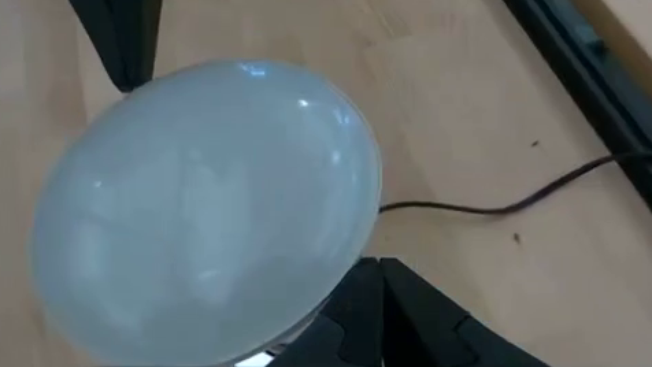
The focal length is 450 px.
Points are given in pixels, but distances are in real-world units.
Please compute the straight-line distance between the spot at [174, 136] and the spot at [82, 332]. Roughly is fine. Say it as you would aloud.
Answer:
fifty-two millimetres
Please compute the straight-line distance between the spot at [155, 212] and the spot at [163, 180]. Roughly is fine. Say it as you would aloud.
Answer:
nine millimetres
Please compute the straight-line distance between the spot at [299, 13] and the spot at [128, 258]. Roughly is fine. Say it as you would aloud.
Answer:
three hundred twelve millimetres
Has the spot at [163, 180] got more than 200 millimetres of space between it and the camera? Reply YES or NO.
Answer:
NO
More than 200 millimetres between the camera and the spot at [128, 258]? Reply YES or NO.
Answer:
NO
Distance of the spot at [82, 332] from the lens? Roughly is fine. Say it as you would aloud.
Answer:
one hundred three millimetres
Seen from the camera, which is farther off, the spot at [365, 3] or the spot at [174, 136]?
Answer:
the spot at [365, 3]
